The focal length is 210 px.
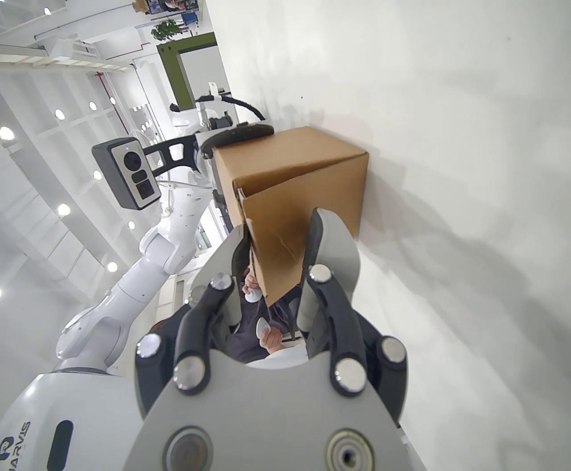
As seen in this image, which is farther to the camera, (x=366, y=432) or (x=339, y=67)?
(x=339, y=67)

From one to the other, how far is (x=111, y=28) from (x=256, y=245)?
7.02 m

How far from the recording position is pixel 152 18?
4.51 m

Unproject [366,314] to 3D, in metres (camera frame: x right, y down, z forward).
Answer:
(0.087, 0.090, 0.201)

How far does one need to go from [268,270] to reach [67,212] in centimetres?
605.5

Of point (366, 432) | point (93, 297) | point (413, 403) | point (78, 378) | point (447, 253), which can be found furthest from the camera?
point (93, 297)

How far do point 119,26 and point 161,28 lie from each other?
3.133 feet

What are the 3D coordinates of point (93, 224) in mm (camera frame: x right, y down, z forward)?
(-4020, 55, 4475)

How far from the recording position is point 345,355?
0.200 ft

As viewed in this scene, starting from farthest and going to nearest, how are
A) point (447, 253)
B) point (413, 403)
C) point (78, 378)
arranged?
point (78, 378)
point (413, 403)
point (447, 253)

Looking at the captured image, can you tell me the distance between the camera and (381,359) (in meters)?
0.06

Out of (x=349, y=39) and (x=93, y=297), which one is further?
(x=93, y=297)

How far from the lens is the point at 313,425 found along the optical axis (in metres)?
0.05

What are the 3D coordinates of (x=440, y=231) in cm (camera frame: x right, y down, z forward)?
(6.9, 0.4, 8.6)

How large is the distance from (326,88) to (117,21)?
6.95 m

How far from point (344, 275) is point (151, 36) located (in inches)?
303.63

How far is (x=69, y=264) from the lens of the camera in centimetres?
385.2

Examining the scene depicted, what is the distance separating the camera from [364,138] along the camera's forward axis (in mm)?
115

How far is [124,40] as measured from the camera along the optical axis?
17.007ft

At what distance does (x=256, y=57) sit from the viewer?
24.4cm

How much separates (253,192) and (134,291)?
1.753 feet

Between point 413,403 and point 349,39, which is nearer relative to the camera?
point 349,39

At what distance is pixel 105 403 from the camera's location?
0.32 metres
